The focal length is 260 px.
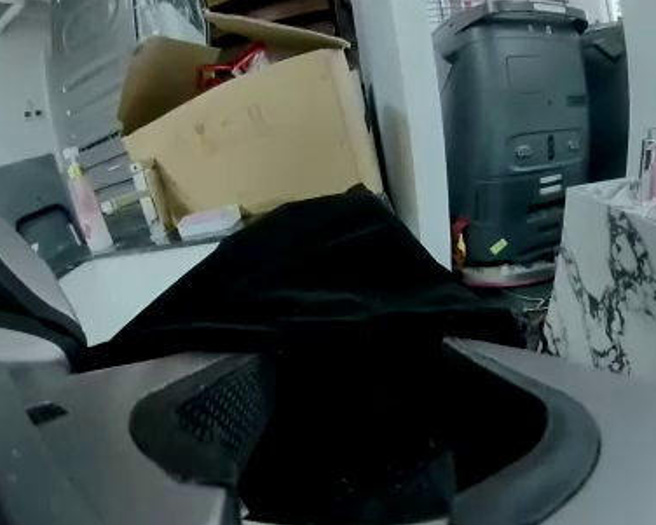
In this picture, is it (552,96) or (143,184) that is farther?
(552,96)

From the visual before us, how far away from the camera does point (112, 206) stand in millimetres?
419

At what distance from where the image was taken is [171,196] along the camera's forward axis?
0.563m

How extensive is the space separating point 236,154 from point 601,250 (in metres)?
0.773

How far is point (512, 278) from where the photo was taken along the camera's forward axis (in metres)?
0.864

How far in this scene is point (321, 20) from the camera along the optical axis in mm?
1538

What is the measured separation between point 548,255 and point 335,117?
0.942 metres

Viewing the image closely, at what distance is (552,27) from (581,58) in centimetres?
17.5

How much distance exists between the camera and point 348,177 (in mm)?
499

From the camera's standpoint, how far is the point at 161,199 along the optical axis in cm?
54.2

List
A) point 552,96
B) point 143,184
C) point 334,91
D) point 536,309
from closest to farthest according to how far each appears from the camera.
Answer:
point 334,91 → point 143,184 → point 552,96 → point 536,309

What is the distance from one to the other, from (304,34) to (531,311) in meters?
1.048

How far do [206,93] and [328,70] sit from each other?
0.769 ft

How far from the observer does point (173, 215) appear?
1.909 feet

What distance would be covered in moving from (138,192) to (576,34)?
4.581ft

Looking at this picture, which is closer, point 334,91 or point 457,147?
point 334,91

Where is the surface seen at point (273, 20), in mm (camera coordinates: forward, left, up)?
(1449, 468, 1763)

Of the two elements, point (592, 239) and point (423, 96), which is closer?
point (592, 239)

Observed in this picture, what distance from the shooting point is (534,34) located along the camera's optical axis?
1.578 ft

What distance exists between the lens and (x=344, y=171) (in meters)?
0.492

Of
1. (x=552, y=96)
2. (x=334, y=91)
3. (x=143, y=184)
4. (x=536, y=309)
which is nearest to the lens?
(x=334, y=91)

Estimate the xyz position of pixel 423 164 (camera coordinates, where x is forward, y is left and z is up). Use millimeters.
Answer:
(664, -263, 267)

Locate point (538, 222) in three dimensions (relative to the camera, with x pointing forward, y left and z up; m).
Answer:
(0.770, -0.754, 0.118)
